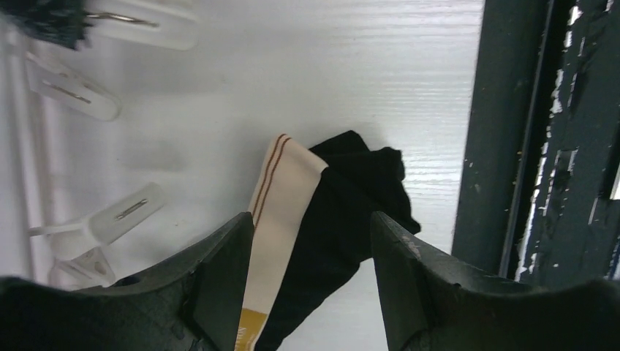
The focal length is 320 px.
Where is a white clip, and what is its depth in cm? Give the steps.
Pixel: (55, 80)
Endpoints: (27, 69), (119, 108)
Size in pixels = √((119 - 27)² + (108 - 69)²) = 100 px
Real size ≈ 6.1 cm
Depth = focal length · real size / size in pixels = 320 · 6.1 / 100 = 19.5 cm
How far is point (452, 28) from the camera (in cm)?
17.9
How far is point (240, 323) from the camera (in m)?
0.211
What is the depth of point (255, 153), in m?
0.205
